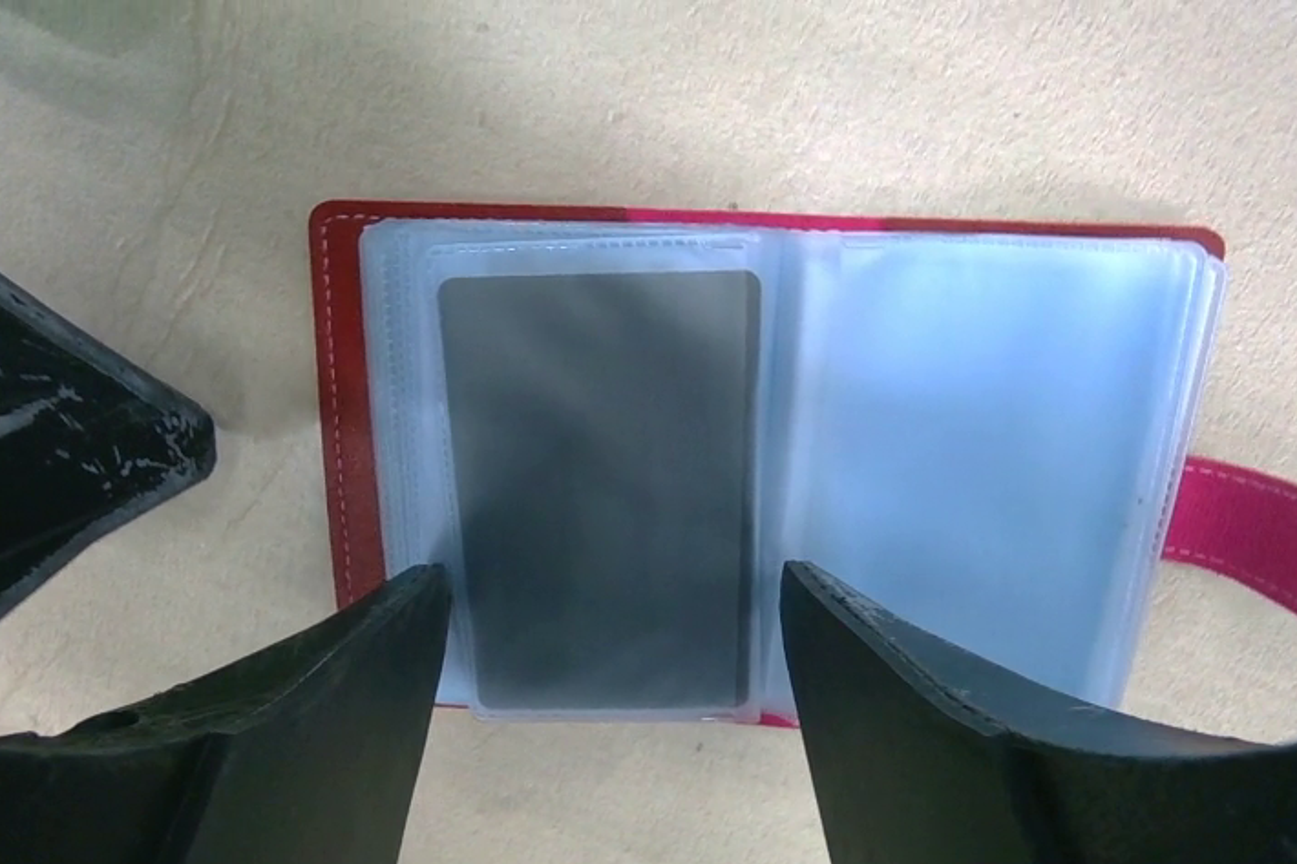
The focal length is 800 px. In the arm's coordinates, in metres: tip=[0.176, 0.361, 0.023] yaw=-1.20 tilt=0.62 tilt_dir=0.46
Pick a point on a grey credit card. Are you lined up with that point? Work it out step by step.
Grey credit card: at (596, 360)
Where the gripper would land, going straight down: (609, 586)
Gap right in the picture ≈ -0.003 m
Gap up in the picture ≈ 0.043 m
Picture right, in the arm's axes = (cos(yaw), sin(yaw)) = (cos(-1.20), sin(-1.20)) = (0.362, -0.932)
Picture up, in the arm's axes = (-sin(yaw), cos(yaw)) = (0.932, 0.362)
Move = gap right * picture right + gap up * picture up = -0.003 * (0.362, -0.932) + 0.043 * (0.932, 0.362) = (0.039, 0.018) m
Goal = tip + move = (0.176, 0.361) + (0.039, 0.018) = (0.215, 0.379) m
Distance to move = sqrt(0.039^2 + 0.018^2) = 0.043 m
Lined up (within 0.02 m)? 0.043 >= 0.02, so no
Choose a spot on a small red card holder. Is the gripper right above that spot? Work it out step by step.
Small red card holder: at (1279, 537)
Where the gripper would land, going straight down: (609, 586)
Gap right in the picture ≈ 0.130 m
Gap up in the picture ≈ 0.008 m
Picture right, in the arm's axes = (cos(yaw), sin(yaw)) = (cos(-1.20), sin(-1.20)) = (0.362, -0.932)
Picture up, in the arm's axes = (-sin(yaw), cos(yaw)) = (0.932, 0.362)
Move = gap right * picture right + gap up * picture up = 0.130 * (0.362, -0.932) + 0.008 * (0.932, 0.362) = (0.055, -0.118) m
Goal = tip + move = (0.176, 0.361) + (0.055, -0.118) = (0.231, 0.243) m
Distance to move = sqrt(0.055^2 + (-0.118)^2) = 0.130 m
Lined up (within 0.02 m)? 0.130 >= 0.02, so no
